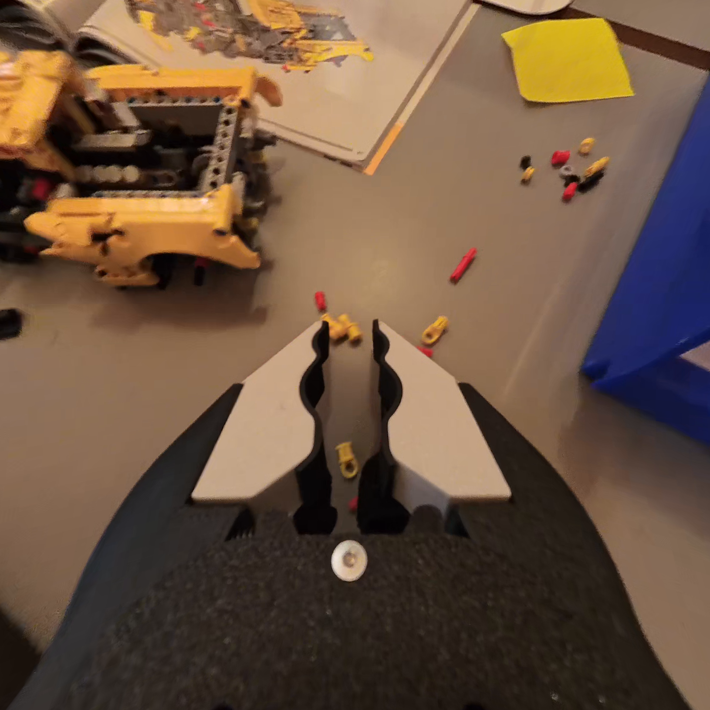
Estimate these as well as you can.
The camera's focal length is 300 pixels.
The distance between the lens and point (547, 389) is six inches.
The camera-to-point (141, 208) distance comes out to five inches.
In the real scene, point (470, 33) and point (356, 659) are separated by fourteen inches, point to point.
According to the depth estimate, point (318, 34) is nine inches from the camera.
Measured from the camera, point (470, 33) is nine inches away.
